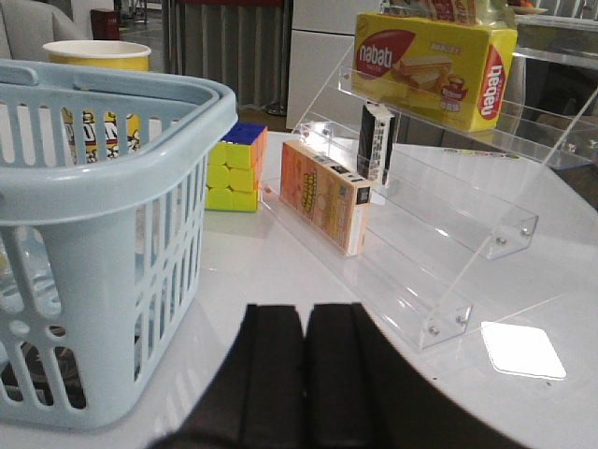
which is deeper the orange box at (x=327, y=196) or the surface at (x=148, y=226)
The orange box at (x=327, y=196)

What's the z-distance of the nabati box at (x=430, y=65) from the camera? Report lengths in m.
About 0.461 meters

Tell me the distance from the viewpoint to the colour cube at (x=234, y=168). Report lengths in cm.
About 55.0 centimeters

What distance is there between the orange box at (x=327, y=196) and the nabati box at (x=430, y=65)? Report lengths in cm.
About 16.7 centimeters

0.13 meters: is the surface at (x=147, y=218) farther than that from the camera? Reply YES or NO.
YES

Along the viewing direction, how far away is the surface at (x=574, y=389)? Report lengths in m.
About 0.350 meters

